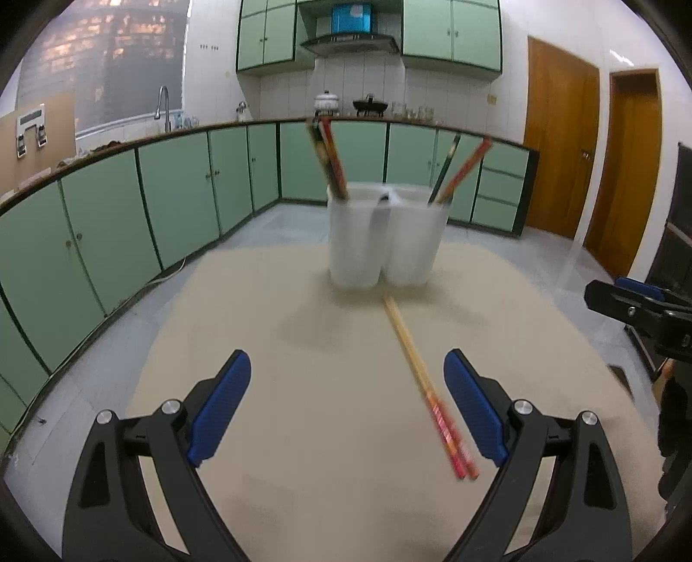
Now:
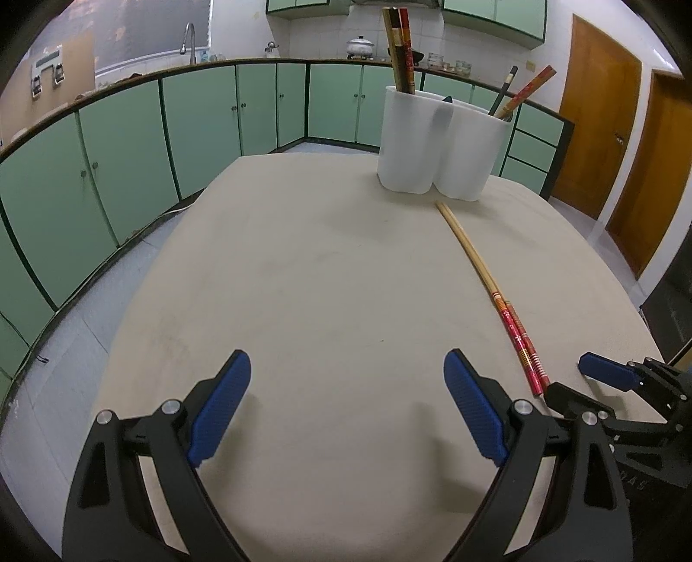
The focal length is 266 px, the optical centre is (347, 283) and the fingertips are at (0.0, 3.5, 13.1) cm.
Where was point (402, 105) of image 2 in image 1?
[340, 213]
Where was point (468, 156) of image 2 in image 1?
[411, 246]
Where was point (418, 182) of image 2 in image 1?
[366, 277]
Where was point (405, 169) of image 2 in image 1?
[352, 268]
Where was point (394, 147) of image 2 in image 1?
[339, 250]
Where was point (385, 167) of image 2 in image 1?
[334, 267]
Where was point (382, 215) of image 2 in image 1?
[329, 322]
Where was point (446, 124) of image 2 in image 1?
[385, 222]
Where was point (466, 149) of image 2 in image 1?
[409, 241]
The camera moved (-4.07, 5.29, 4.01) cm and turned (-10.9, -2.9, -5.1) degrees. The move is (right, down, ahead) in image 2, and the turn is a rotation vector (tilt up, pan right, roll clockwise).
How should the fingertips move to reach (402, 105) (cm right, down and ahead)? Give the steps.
Match in image 1: (340, 213)
Lens distortion: too large to triangulate
Depth by eye ≈ 22.2 cm
Right of the camera ≈ 5.6 cm
Down from the camera ≈ -18.1 cm
Offset = (right, down, depth) - fingertips = (5.6, -18.1, 22.2) - (0.0, 3.5, 13.1) = (5.6, -21.6, 9.1) cm
Between the fingers? no
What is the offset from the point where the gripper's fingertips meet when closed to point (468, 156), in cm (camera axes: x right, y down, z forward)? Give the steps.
Match in image 1: (411, 246)
Lens distortion: too large to triangulate
Depth by eye ≈ 26.4 cm
Right of the camera ≈ 14.2 cm
Down from the camera ≈ -15.0 cm
Offset = (right, down, depth) - fingertips = (14.2, -15.0, 26.4) - (0.0, 3.5, 13.1) = (14.2, -18.5, 13.3) cm
Between the fingers? no
